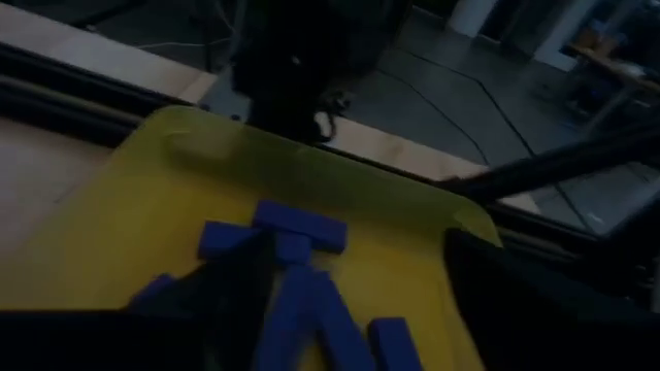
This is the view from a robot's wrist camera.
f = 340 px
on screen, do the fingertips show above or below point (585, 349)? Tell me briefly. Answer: In the photo, the fingertips are above point (585, 349).
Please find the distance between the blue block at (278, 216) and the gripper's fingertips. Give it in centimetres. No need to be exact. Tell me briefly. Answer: Around 15 centimeters to the blue block at (278, 216).
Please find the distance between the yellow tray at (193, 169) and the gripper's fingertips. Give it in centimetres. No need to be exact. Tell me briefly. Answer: Around 20 centimeters to the yellow tray at (193, 169).
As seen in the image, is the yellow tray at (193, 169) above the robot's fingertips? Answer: Yes.
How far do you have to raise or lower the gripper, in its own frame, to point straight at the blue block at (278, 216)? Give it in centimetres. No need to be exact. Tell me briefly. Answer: It's 5 centimeters down in the gripper's frame.
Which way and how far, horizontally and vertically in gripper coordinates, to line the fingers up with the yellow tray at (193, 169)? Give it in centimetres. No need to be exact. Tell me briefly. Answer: It's 12 centimeters to the left and 2 centimeters down.
